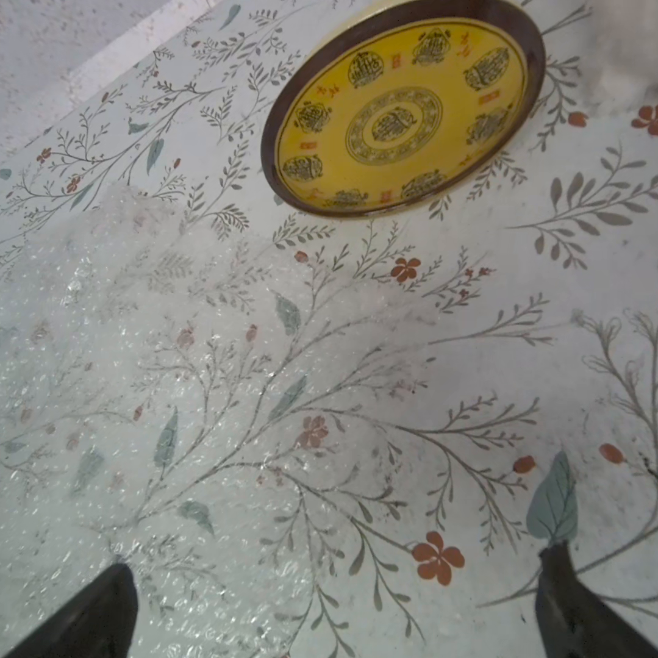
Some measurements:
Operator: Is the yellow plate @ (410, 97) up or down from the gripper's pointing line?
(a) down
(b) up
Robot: (b)
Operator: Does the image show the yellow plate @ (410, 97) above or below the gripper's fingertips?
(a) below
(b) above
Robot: (b)
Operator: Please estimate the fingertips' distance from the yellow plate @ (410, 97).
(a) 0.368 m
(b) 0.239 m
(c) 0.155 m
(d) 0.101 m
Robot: (b)
